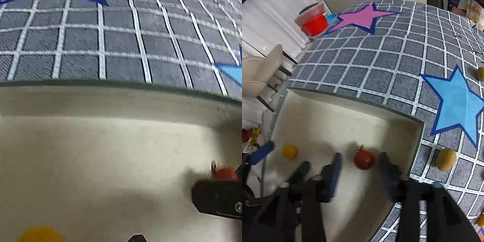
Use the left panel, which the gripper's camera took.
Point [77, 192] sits 13.7 cm from the camera.
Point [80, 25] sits 24.1 cm from the camera.
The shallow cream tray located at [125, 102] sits 16.4 cm from the camera.
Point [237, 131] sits 18.4 cm from the camera.
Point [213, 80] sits 22.2 cm from the camera.
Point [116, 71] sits 20.6 cm from the camera.
